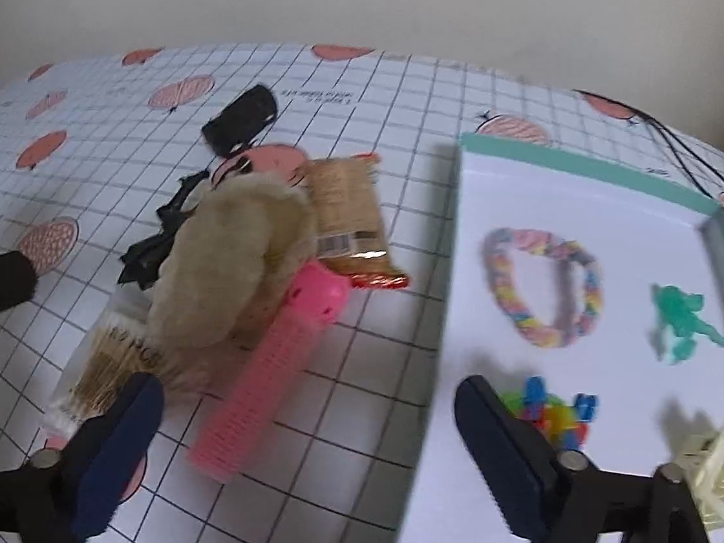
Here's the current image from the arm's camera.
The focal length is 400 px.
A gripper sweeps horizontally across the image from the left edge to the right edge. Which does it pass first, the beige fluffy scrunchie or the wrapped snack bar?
the beige fluffy scrunchie
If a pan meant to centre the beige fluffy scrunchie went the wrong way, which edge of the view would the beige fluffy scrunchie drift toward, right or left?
left
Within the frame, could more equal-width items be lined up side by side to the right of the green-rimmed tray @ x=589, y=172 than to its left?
no
